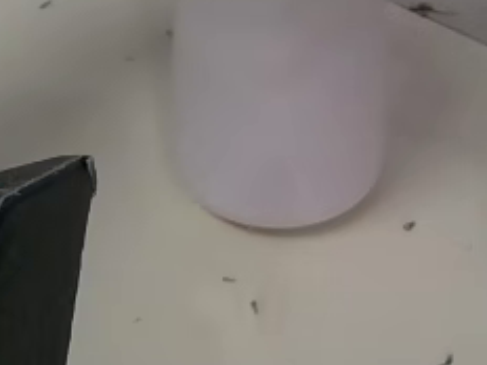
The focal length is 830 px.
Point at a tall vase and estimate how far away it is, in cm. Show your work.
Position in the image: (280, 7)
Opposite edges: (179, 4), (385, 7)
Apparent span = √((385 - 179)² + (7 - 4)²) = 206 px
Actual span ≈ 6.5 cm
Depth = focal length · actual span / apparent span = 830 · 6.5 / 206 = 26.2 cm
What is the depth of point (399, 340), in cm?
27.2
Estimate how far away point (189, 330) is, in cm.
26.9
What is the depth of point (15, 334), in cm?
7.5
